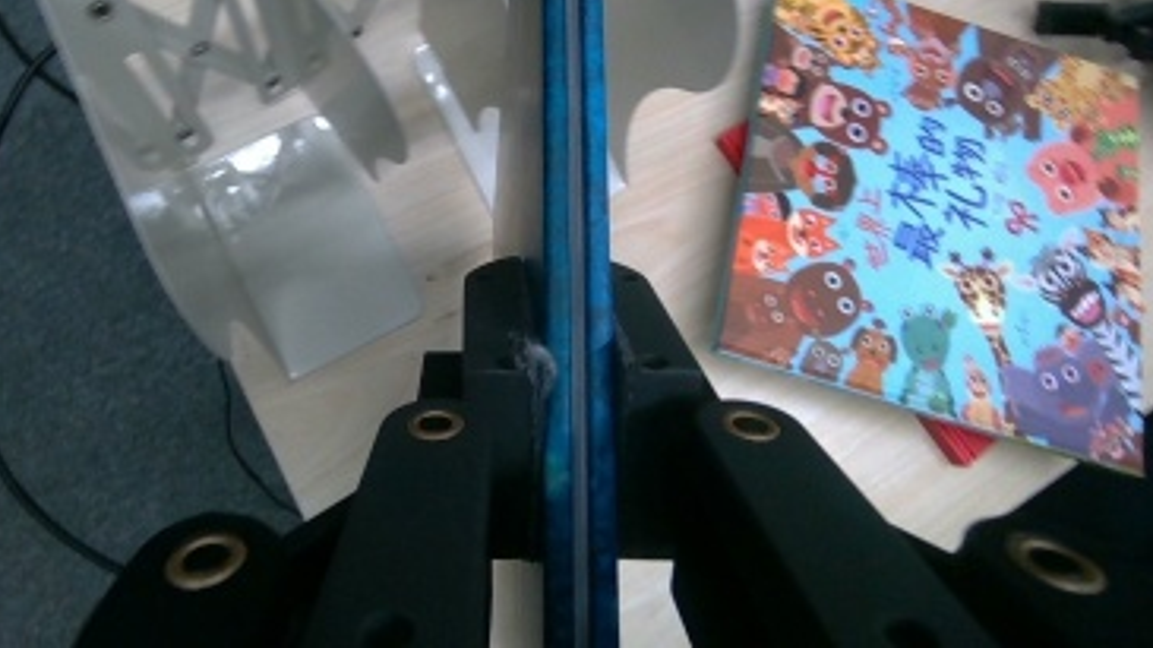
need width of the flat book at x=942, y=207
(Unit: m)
~0.260 m.
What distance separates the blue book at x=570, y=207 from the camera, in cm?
~8.6 cm.
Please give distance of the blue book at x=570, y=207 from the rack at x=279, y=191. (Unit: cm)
~34.1 cm.
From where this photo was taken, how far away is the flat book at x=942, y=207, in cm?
~41.5 cm.
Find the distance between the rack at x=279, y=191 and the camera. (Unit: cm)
~39.8 cm.
